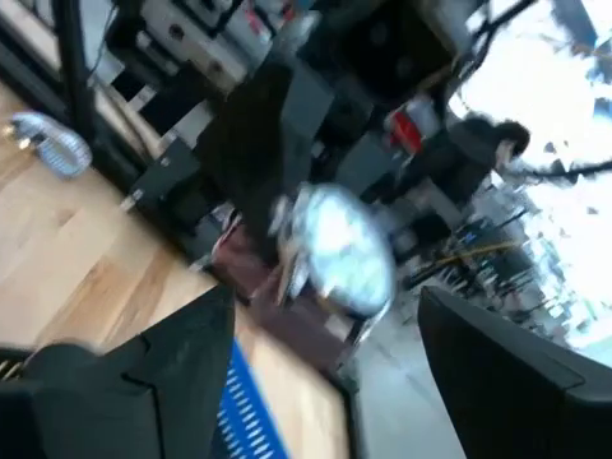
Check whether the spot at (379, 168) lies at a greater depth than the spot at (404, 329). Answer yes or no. No.
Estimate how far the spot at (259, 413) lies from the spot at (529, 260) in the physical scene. 4.840 m.
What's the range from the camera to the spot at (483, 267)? 4.776 m.
